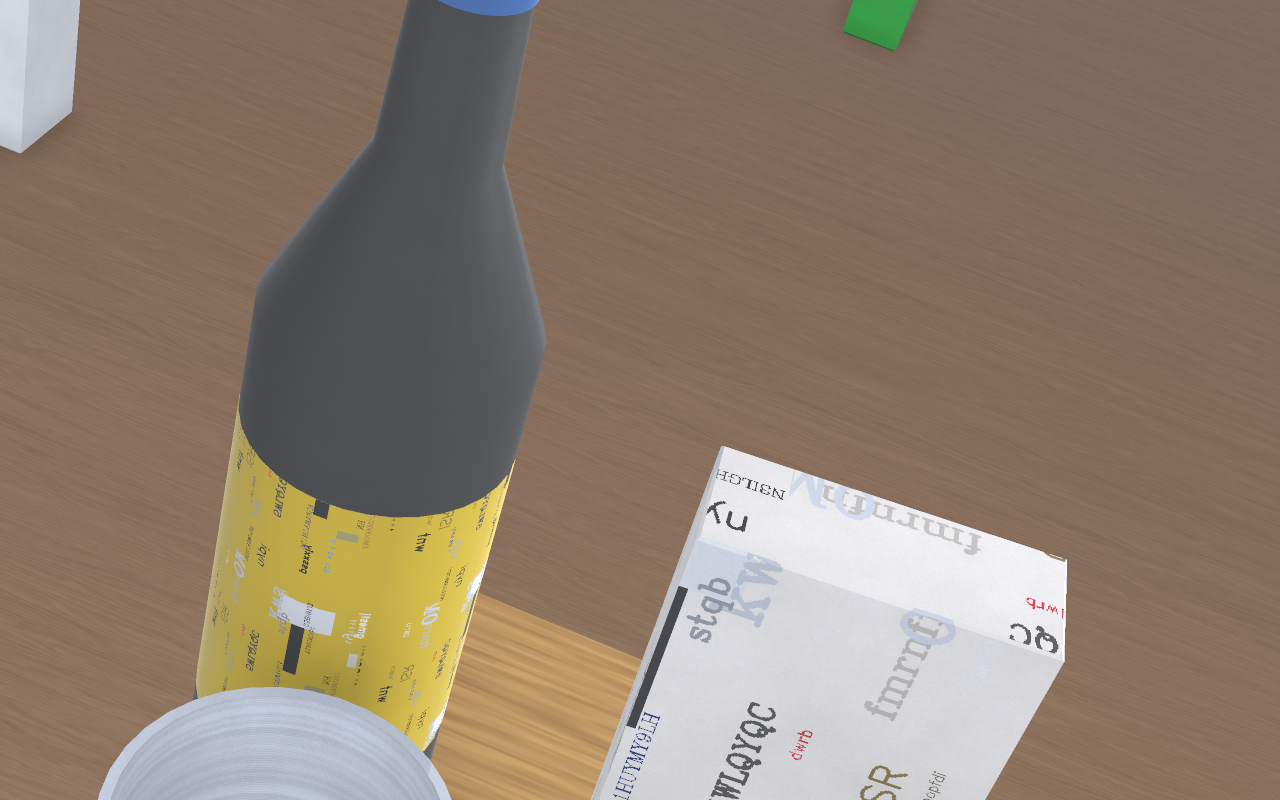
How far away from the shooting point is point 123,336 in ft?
6.559

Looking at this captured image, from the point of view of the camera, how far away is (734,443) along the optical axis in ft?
6.946

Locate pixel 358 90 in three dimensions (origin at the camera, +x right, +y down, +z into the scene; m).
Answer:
(-0.366, -0.403, 2.481)

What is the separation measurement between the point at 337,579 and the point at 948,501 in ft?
5.535

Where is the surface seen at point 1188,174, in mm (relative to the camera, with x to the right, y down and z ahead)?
(830, -341, 2884)

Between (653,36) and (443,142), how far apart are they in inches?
94.44

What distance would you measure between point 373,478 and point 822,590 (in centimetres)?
11.6

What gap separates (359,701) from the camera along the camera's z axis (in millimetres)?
534

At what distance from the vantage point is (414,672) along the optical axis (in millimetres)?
536

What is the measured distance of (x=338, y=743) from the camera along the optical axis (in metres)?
0.513

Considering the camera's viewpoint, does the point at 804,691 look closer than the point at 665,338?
Yes

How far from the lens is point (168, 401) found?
1940 mm

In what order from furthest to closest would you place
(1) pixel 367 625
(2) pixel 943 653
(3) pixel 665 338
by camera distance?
(3) pixel 665 338 > (1) pixel 367 625 > (2) pixel 943 653

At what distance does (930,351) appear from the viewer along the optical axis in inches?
92.56

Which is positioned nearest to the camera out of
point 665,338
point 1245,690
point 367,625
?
point 367,625

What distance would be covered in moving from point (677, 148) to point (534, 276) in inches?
15.82

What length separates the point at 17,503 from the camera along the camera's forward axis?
1783 millimetres

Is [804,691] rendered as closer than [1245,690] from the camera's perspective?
Yes

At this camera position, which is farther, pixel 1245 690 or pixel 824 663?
pixel 1245 690

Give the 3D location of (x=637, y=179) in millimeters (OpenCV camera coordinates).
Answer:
(-3, -288, 2485)

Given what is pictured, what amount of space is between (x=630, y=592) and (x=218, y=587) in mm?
1372

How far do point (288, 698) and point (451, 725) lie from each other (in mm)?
140

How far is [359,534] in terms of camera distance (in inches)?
19.36
